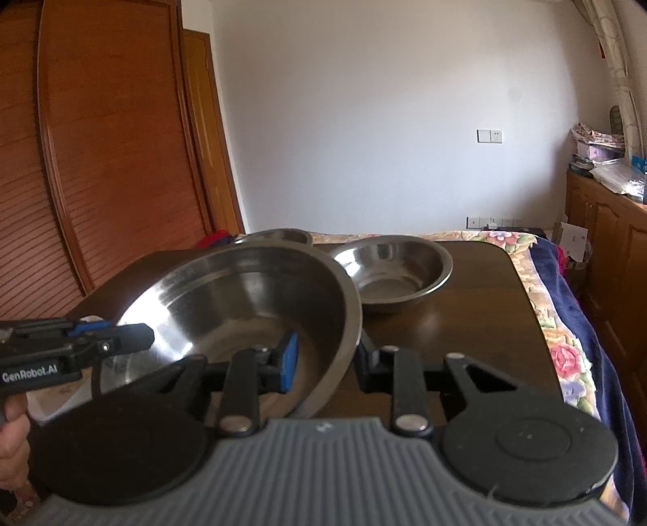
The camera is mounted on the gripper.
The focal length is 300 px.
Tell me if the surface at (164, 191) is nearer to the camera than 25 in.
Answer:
No.
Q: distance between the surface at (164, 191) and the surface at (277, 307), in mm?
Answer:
About 1086 mm.
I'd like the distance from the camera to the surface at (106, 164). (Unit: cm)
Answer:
About 73.8 cm.
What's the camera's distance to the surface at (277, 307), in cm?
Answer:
About 17.1 cm.
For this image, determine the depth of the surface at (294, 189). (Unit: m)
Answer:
About 2.099 m.
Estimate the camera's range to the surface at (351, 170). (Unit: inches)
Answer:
About 74.6 in.
